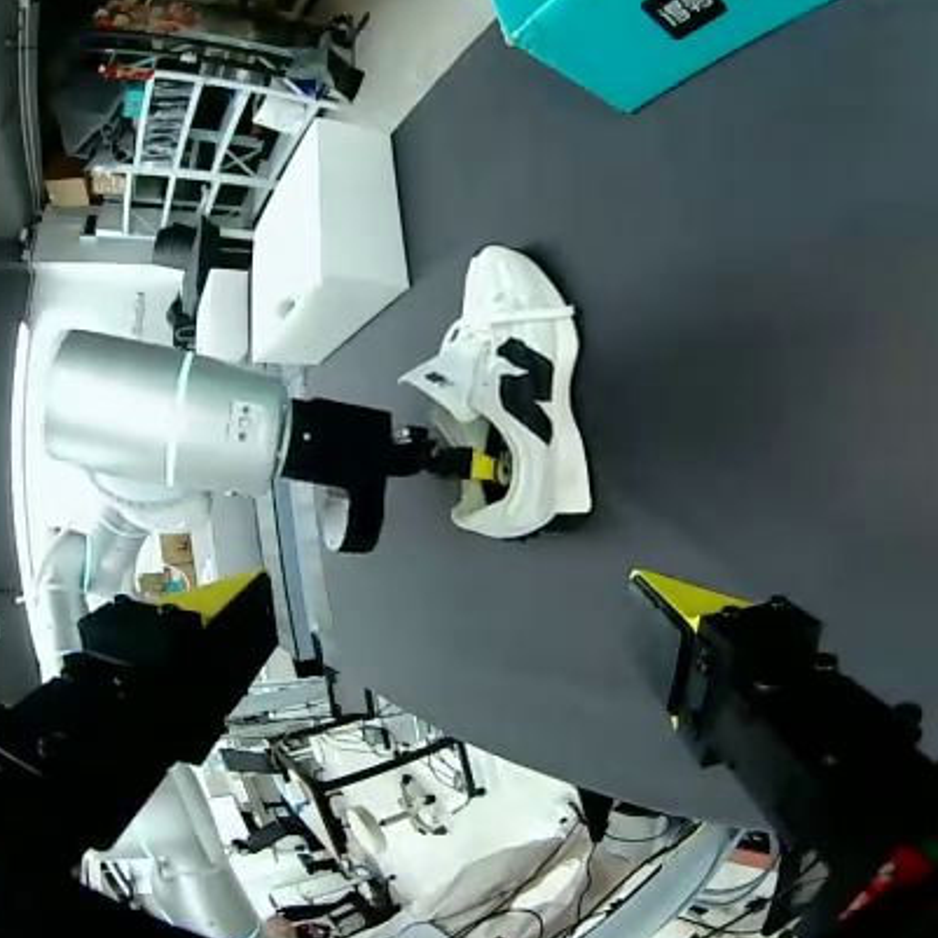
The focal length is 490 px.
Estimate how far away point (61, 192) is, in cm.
326.5
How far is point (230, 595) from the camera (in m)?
0.089
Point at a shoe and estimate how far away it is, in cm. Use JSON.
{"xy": [497, 380], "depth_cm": 42.3}
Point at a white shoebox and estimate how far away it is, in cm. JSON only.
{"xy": [330, 246], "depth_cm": 63.2}
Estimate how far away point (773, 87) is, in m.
0.272
